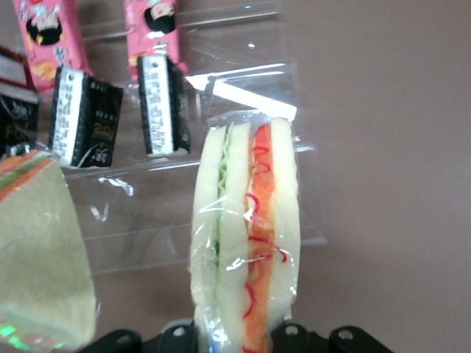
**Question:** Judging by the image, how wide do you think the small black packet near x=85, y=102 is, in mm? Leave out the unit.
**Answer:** 50

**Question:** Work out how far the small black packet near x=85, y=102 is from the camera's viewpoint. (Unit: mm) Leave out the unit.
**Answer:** 234

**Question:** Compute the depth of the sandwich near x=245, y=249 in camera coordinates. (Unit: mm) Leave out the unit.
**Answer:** 132

